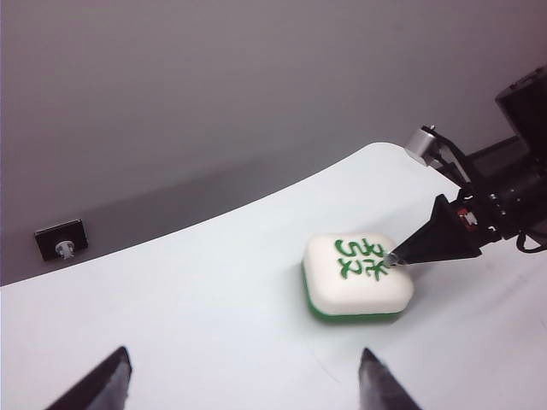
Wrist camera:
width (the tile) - 3.8 in
